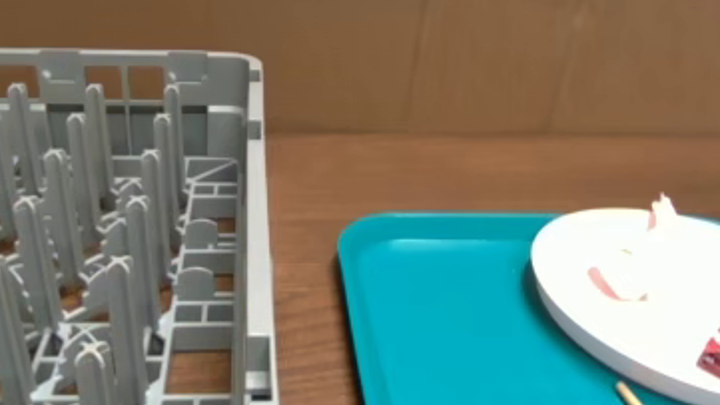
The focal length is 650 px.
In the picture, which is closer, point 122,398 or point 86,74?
point 122,398

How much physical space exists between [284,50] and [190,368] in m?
0.335

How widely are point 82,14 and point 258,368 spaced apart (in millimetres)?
443

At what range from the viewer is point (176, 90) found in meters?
0.474

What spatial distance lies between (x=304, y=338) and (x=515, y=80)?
375 mm

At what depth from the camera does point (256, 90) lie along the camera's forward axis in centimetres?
41.4

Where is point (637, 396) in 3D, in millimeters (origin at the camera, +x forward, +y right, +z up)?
(348, 141, -100)

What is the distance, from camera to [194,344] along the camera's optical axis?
337 mm

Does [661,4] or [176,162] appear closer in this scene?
[176,162]

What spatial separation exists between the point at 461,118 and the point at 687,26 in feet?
0.717

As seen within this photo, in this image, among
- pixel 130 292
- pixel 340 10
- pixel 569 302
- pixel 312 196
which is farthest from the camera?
pixel 340 10

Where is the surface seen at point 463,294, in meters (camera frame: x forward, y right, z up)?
(0.412, 0.063, -0.057)

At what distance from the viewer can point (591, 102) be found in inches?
26.03

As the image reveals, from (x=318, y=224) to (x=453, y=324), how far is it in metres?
0.135

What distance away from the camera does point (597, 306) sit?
1.330 feet

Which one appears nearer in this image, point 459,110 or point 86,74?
point 86,74

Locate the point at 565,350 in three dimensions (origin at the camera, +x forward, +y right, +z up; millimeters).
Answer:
(375, 113, -83)

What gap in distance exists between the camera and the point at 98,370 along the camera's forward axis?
0.205m

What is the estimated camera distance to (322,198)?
512 mm

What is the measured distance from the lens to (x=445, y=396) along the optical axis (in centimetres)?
33.4

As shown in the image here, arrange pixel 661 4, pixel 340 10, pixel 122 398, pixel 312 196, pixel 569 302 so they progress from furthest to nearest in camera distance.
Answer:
pixel 661 4 → pixel 340 10 → pixel 312 196 → pixel 569 302 → pixel 122 398

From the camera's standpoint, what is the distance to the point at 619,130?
0.683m

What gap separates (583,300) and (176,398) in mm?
249
